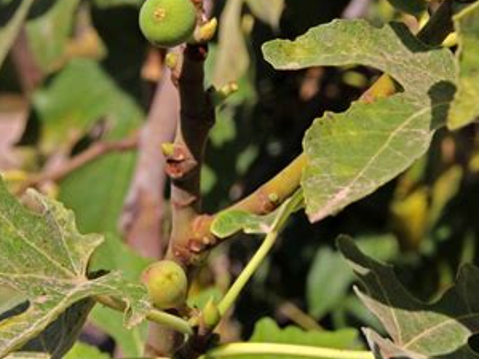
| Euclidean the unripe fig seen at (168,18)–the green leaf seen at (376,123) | 3 inches |
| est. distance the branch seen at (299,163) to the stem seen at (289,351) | 4 inches |
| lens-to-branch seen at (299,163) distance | 34 inches |
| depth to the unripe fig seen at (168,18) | 32 inches |
